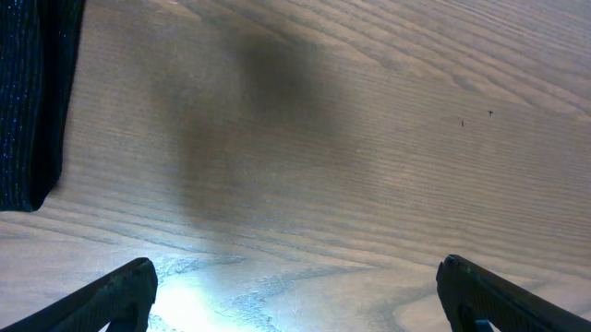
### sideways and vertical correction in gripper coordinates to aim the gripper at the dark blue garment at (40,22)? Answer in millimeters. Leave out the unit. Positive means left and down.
[165, -71]

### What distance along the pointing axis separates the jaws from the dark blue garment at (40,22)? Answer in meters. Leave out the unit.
0.140

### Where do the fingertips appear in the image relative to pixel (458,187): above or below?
below

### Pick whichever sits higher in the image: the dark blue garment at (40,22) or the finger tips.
the dark blue garment at (40,22)

